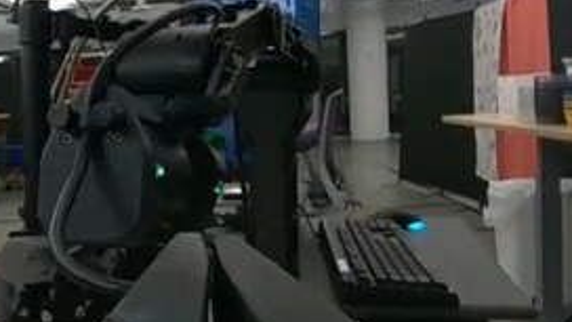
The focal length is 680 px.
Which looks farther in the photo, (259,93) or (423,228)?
(423,228)

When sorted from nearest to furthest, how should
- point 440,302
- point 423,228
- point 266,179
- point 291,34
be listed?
point 291,34 < point 266,179 < point 440,302 < point 423,228

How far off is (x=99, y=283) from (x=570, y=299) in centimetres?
374.5

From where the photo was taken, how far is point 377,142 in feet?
19.675

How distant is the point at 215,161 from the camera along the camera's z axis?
1.299 feet

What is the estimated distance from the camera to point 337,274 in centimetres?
105.7

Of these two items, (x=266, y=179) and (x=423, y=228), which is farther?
(x=423, y=228)

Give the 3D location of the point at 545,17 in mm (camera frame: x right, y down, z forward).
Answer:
(1374, -780, 4023)

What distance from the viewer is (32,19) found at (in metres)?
1.066

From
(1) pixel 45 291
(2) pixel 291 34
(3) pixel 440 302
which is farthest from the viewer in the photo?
(3) pixel 440 302

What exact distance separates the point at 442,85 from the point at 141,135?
5.228 m

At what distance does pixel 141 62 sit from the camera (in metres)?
0.391

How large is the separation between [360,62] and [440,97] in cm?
76.6

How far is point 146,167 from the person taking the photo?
308 millimetres

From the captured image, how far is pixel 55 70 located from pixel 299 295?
3.683 ft

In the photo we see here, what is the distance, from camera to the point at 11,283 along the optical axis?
333mm

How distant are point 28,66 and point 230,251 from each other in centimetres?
109.3

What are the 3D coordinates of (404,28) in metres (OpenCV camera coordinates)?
(0.916, -1.064, 5.730)

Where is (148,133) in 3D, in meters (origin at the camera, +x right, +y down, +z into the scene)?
(-0.067, -0.013, 0.327)

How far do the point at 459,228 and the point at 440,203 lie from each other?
155.17 inches

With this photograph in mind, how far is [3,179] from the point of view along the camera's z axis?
246.28 inches

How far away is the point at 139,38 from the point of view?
40.1 cm
